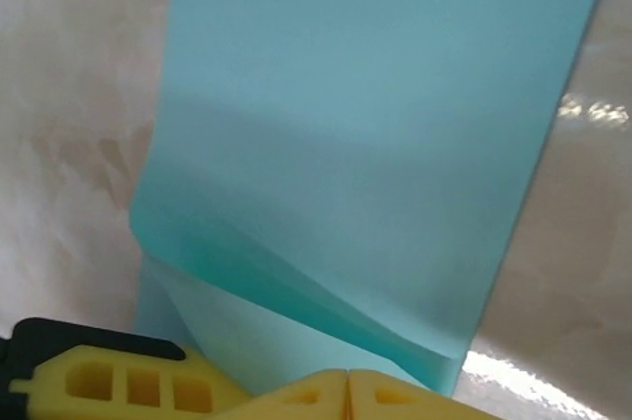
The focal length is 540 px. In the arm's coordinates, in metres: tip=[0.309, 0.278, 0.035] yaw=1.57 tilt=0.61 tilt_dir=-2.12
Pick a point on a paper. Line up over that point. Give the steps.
Paper: at (374, 106)
Going straight down, the gripper lands at: (406, 344)
Gap right in the picture ≈ -0.007 m
Gap up in the picture ≈ 0.050 m
Picture right, in the arm's axes = (cos(yaw), sin(yaw)) = (cos(1.57), sin(1.57)) = (0.001, 1.000)
Picture up, in the arm's axes = (-sin(yaw), cos(yaw)) = (-1.000, 0.001)
Move = gap right · picture right + gap up · picture up = -0.007 · (0.001, 1.000) + 0.050 · (-1.000, 0.001) = (-0.050, -0.007) m
Goal = tip + move = (0.309, 0.278) + (-0.050, -0.007) = (0.259, 0.271) m
Distance to move = √((-0.050)² + (-0.007)²) = 0.050 m
Lined up to begin with (within 0.02 m)? 0.050 ≥ 0.02, so no
